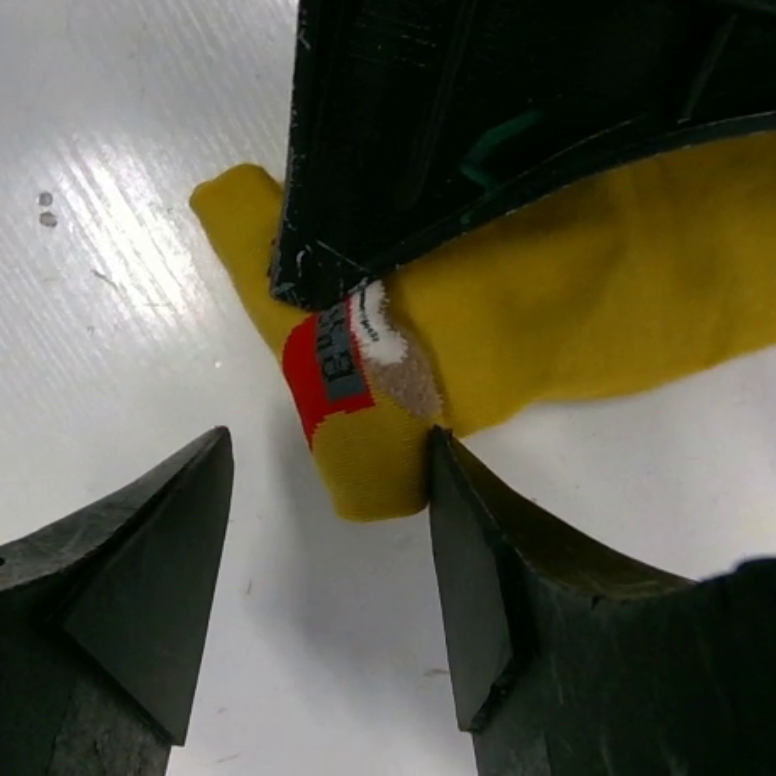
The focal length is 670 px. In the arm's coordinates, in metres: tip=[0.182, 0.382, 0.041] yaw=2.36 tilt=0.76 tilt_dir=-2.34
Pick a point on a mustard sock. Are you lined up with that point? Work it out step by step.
Mustard sock: at (673, 263)
Spot straight below the gripper: (327, 448)
Offset right in the image: about 0.084 m
Offset up in the image: about 0.041 m
Image right, in the arm's axes = (cos(yaw), sin(yaw)) = (cos(2.36), sin(2.36)) = (-0.710, 0.704)
Image up, in the arm's axes = (-sin(yaw), cos(yaw)) = (-0.704, -0.710)
Move = offset right * image right + offset up * image up = 0.084 * (-0.710, 0.704) + 0.041 * (-0.704, -0.710) = (-0.089, 0.030) m
Goal = tip + move = (0.182, 0.382) + (-0.089, 0.030) = (0.093, 0.412) m
Length of the move = sqrt((-0.089)^2 + 0.030^2) = 0.094 m
Lined up (within 0.02 m)? 0.094 >= 0.02, so no
